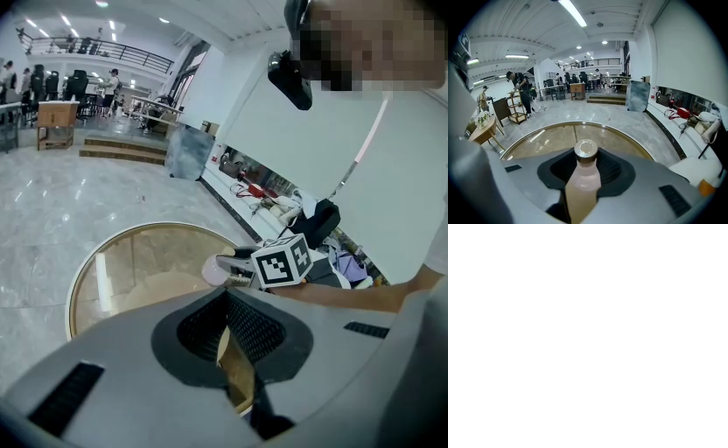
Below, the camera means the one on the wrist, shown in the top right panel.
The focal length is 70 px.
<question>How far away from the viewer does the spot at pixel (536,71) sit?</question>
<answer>3331 millimeters.</answer>
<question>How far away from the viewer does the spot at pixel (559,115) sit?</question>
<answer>1546 millimeters.</answer>
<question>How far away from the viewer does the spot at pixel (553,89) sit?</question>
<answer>3457 millimeters.</answer>
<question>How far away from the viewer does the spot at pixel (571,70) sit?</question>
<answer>4274 millimeters.</answer>
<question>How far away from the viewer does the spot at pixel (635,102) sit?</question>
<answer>1500 millimeters.</answer>
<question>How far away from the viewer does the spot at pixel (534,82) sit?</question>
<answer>4181 millimeters.</answer>
